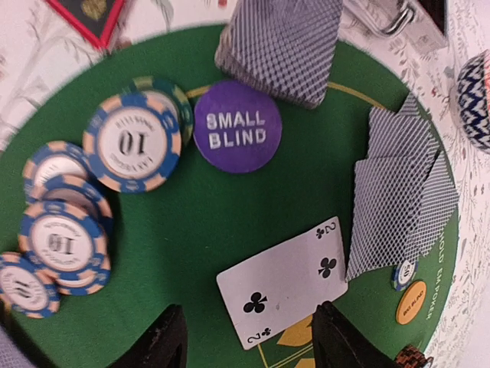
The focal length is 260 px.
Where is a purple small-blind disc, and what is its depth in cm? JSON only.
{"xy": [239, 124], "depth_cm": 12.4}
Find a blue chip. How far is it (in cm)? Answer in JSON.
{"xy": [132, 137], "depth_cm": 9.5}
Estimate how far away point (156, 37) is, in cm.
10.9
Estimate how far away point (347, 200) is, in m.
0.161
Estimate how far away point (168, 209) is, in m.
0.119
